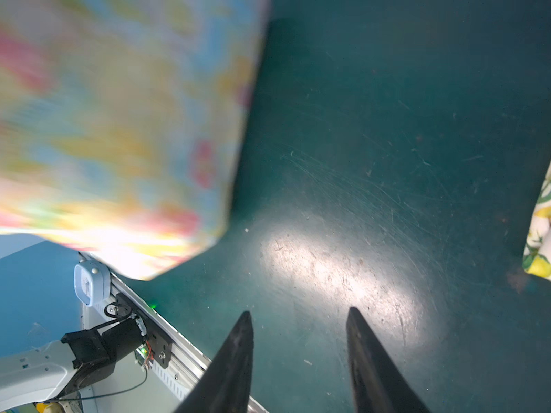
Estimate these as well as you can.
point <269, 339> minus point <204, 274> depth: -5.8cm
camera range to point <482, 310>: 20.5cm
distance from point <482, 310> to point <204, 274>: 37.8cm
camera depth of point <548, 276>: 15.9cm
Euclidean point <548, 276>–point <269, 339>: 32.1cm
